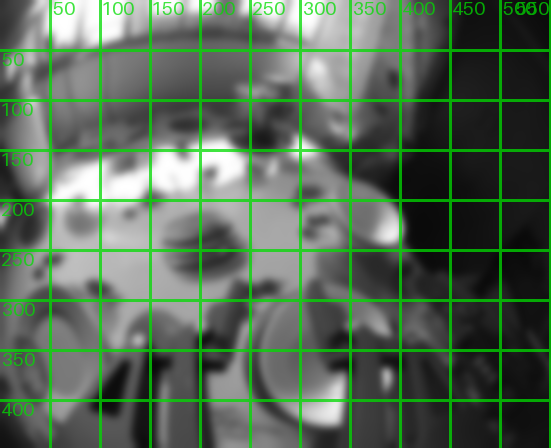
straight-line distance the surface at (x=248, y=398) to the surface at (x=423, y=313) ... 11 inches.
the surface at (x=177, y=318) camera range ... 7 inches.
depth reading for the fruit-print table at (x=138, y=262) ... 8 inches.
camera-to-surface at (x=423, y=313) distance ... 10 inches.
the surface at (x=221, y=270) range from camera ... 9 inches.
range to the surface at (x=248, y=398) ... 6 inches.
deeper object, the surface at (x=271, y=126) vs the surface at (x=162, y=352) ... The surface at (x=271, y=126).
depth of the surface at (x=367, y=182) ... 23 inches.
